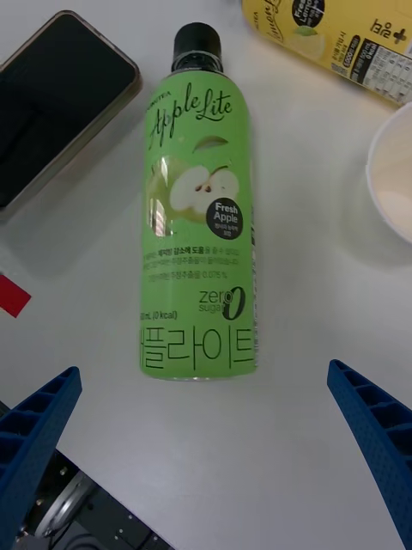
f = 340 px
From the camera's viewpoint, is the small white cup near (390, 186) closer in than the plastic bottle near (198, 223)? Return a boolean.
false

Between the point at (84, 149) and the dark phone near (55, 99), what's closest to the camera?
The dark phone near (55, 99), it seems.

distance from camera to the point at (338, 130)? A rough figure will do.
Around 228 millimetres.

